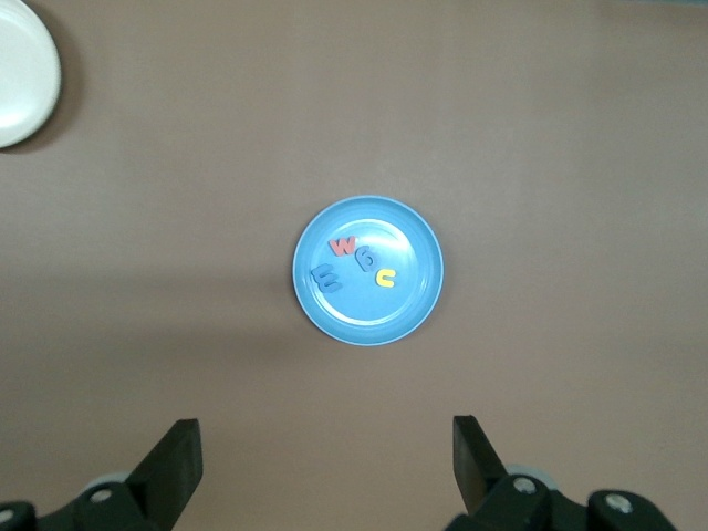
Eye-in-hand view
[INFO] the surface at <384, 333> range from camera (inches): 22.7
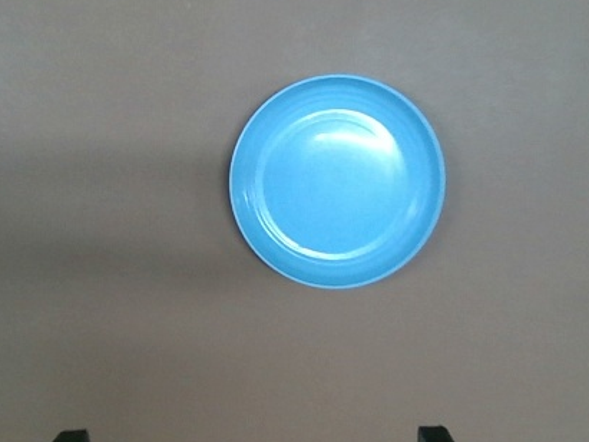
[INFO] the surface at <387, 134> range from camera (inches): 20.4
